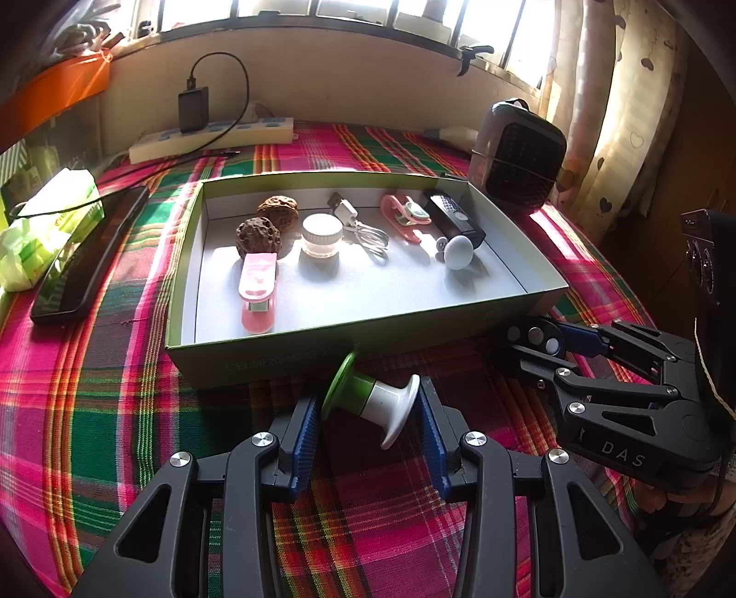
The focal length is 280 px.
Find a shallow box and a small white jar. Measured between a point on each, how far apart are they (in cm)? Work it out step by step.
Shallow box: at (351, 300), depth ≈ 17.0 cm
Small white jar: at (320, 231), depth ≈ 17.5 cm
Gap in the image plane ≈ 4.9 cm
Depth gap = 17.5 - 17.0 = 0.5 cm
Straight-line distance = √(gap in the image plane² + depth gap²) = √(4.9² + 0.5²) = 4.9 cm
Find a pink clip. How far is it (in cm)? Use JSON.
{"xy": [256, 287], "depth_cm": 12.7}
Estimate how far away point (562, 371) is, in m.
0.109
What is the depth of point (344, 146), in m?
0.359
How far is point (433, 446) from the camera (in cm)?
8.1
